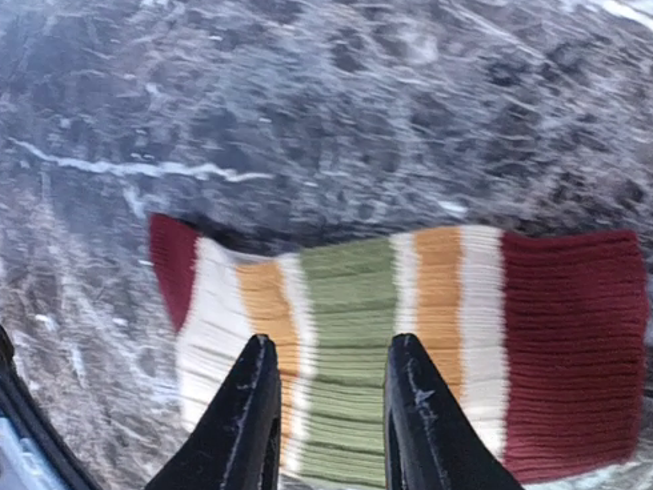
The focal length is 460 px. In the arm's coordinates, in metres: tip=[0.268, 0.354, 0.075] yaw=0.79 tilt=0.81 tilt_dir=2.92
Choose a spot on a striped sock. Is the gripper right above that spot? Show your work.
Striped sock: pixel (531, 325)
Spot straight below the gripper: (429, 295)
Gap right in the picture ~ 0.030 m
Gap up in the picture ~ -0.007 m
Picture right, in the arm's axes = (cos(yaw), sin(yaw)) = (cos(0.79), sin(0.79)) = (0.704, 0.710)
Picture up, in the arm's axes = (-sin(yaw), cos(yaw)) = (-0.710, 0.704)
Move = gap right * picture right + gap up * picture up = 0.030 * (0.704, 0.710) + (-0.007) * (-0.710, 0.704) = (0.026, 0.016) m
Target = tip + move = (0.268, 0.354) + (0.026, 0.016) = (0.294, 0.370) m
Distance to move = sqrt(0.026**2 + 0.016**2) = 0.031 m
Lined up (within 0.02 m)? 0.031 >= 0.02, so no
